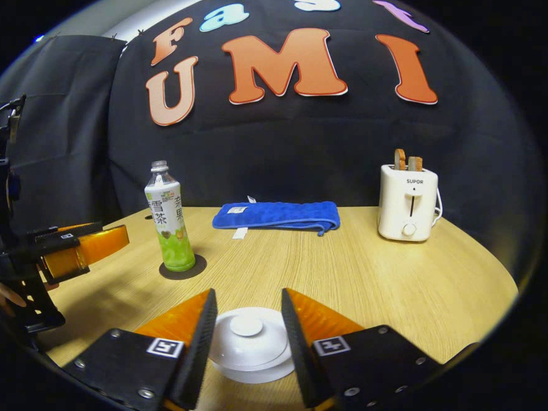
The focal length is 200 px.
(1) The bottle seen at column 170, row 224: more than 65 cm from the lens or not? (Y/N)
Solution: N
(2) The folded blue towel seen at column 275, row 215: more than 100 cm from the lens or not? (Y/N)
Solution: N
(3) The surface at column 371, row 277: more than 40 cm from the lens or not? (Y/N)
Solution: N
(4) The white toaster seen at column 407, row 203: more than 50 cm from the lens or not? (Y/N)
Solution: N
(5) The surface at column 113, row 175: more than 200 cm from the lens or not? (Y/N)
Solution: N
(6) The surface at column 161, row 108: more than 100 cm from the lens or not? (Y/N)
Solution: N
